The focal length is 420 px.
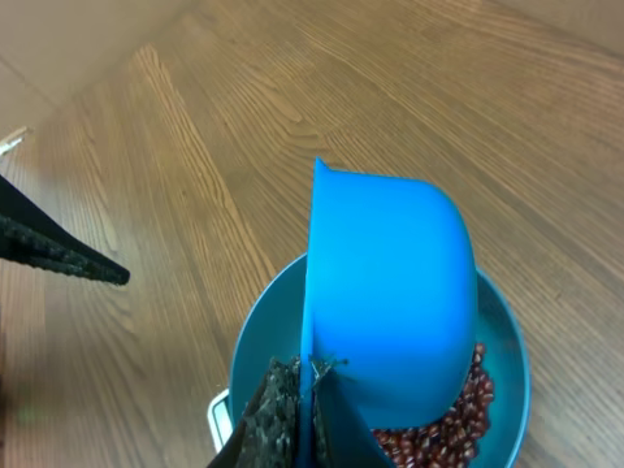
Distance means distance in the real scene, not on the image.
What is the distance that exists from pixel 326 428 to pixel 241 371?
0.21m

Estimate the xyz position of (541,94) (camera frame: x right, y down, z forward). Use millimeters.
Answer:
(217, -132, 395)

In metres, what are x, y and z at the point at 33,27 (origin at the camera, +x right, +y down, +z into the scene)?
(-0.493, -0.364, 0.737)

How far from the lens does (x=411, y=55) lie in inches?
19.49

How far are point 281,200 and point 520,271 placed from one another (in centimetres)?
24.6

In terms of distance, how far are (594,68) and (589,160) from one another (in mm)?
107

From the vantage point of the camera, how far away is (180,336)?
424 millimetres

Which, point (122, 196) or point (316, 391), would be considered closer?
point (316, 391)

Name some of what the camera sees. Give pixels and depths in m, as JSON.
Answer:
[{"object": "scoop", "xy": [388, 286], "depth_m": 0.095}]

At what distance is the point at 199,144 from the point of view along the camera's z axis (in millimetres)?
575

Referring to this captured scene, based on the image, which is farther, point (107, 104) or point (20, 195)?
point (107, 104)

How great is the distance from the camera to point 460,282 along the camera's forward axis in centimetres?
9.9

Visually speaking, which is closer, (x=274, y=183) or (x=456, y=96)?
(x=456, y=96)

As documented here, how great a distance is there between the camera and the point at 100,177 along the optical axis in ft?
2.09

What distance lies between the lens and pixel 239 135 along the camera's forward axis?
1.799ft

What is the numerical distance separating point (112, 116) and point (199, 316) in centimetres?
47.3

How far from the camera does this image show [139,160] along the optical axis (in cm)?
61.8

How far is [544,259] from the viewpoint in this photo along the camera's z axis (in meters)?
0.32
